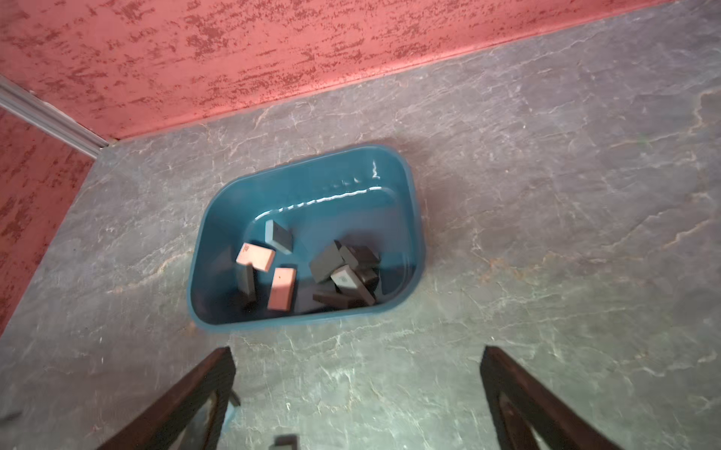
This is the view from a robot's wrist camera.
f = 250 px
The straight-line distance between the pink eraser at pixel 282,288 and the box at pixel 319,179 is 5.0 in.
The distance from the camera to the box at pixel 319,179 comes out to 12.2 in.
The camera is separated from the pink eraser at pixel 282,288 by 11.5 in.
Checking point 188,222 against point 580,115, the one with less depth is point 580,115.
Between point 217,315 and point 351,15, the one that lies farther from the camera is point 351,15.
